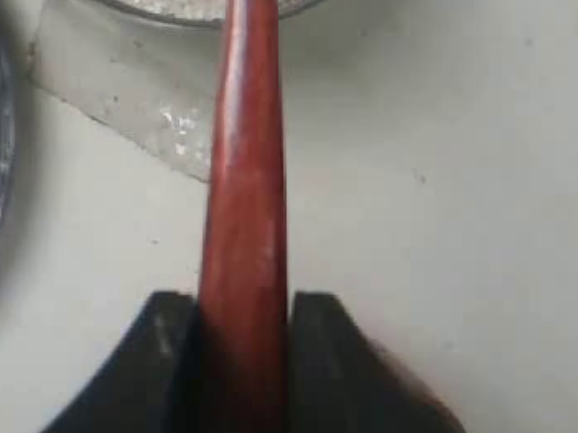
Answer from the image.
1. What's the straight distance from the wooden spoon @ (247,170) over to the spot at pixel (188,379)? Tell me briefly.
Roughly 2.8 cm.
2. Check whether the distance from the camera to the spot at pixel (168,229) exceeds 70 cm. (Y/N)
N
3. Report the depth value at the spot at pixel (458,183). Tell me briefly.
Around 32.6 cm.
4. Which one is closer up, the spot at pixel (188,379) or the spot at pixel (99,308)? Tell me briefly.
The spot at pixel (188,379) sits closer.
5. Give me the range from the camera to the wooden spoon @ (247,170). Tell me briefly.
10.8 cm from the camera.
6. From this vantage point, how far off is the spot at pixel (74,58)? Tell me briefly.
Somewhere near 25.9 cm.
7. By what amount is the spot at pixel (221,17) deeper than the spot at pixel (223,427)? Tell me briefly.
Estimated 11.2 cm.
